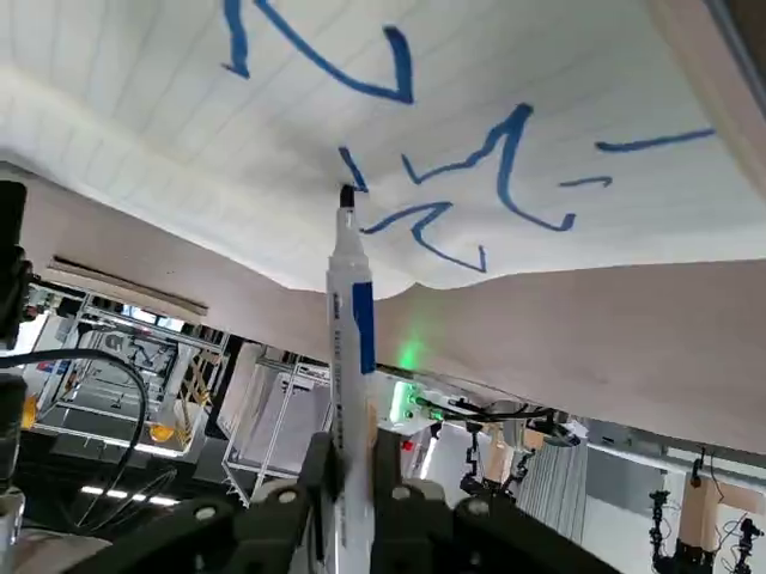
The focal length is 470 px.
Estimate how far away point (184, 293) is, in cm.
64.5
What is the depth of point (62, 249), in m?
0.562
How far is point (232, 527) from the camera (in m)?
0.104
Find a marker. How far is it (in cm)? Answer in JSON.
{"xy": [350, 278], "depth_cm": 12.6}
